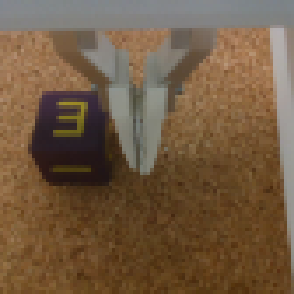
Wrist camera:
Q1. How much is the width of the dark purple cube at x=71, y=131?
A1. 34mm

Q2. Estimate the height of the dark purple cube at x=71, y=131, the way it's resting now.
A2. 35mm

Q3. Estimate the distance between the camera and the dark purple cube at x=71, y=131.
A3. 172mm

